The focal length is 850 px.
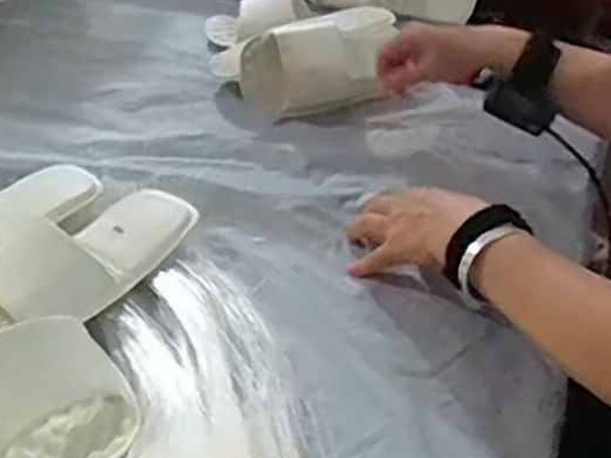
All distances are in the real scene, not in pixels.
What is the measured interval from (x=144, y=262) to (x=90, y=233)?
5.7cm

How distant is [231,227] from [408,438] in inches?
10.28

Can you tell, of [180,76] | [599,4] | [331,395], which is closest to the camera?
[331,395]

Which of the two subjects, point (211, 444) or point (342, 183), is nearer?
point (211, 444)

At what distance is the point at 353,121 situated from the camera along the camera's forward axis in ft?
3.013

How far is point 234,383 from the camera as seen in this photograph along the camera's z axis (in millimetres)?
606

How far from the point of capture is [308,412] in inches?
23.36

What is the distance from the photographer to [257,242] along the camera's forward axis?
2.404ft

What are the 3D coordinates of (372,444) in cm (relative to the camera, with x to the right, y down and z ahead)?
(4.6, 14.7, 57.7)

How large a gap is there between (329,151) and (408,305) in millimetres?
229

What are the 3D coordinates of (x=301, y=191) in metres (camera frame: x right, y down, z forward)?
(-0.004, -0.035, 0.782)

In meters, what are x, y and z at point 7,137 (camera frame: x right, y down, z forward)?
(-0.302, -0.093, 0.876)

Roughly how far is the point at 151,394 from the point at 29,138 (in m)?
0.390

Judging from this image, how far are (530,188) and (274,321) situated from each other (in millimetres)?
297

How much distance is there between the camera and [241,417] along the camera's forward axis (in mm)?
576

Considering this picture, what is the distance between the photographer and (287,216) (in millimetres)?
759

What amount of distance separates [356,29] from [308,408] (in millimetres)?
488

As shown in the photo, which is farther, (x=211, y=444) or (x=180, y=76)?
(x=180, y=76)

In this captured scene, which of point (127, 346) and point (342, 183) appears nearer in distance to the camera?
point (127, 346)

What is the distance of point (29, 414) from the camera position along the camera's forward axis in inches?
22.61

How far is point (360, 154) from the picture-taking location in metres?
0.871

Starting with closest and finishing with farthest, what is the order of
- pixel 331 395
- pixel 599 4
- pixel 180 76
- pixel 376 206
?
pixel 331 395 → pixel 376 206 → pixel 180 76 → pixel 599 4

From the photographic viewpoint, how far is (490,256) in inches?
23.69
